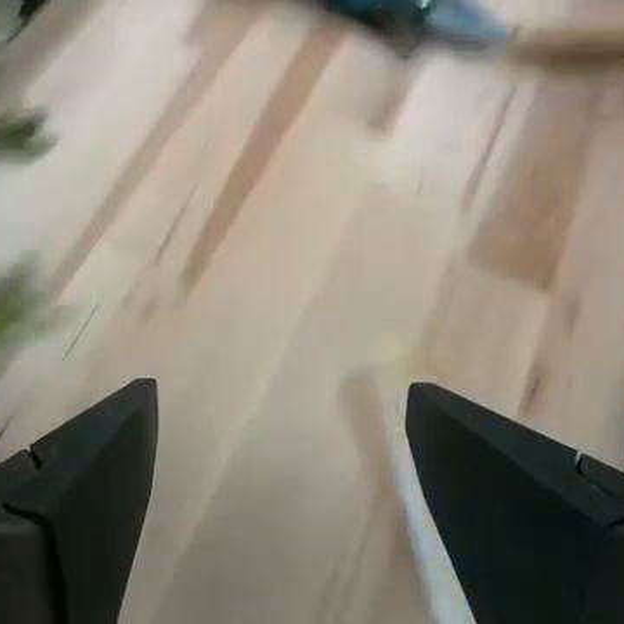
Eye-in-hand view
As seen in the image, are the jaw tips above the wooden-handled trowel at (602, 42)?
no
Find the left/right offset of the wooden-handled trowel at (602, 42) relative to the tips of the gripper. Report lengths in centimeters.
right: 18.2
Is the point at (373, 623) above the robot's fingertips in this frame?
no
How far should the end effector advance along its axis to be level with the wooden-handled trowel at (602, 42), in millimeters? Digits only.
225
